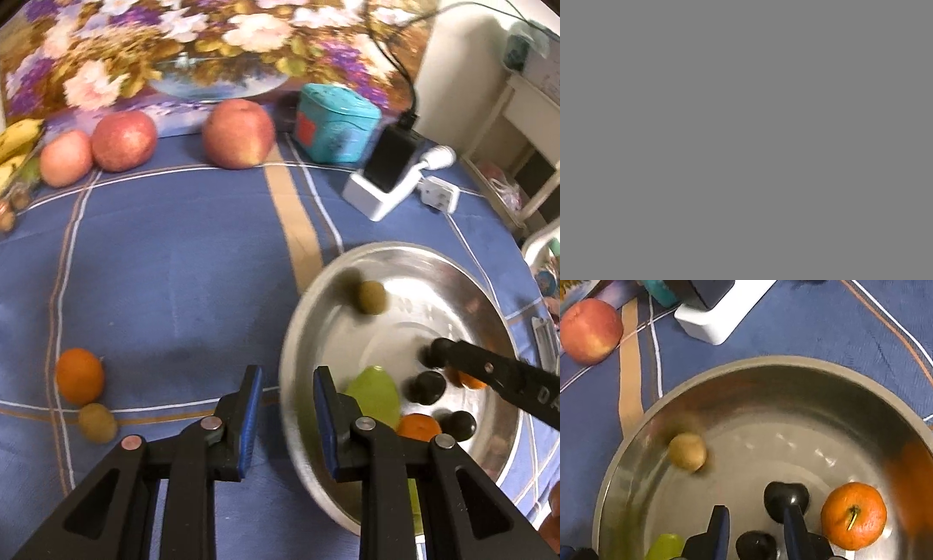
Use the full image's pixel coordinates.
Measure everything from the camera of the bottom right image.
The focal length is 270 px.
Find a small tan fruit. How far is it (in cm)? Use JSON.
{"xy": [688, 452], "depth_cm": 17.7}
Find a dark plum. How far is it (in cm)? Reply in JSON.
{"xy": [756, 552], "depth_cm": 14.0}
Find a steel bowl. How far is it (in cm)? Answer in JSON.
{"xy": [919, 426], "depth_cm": 12.4}
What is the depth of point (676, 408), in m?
0.179
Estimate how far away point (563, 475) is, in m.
0.231
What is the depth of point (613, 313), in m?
0.246
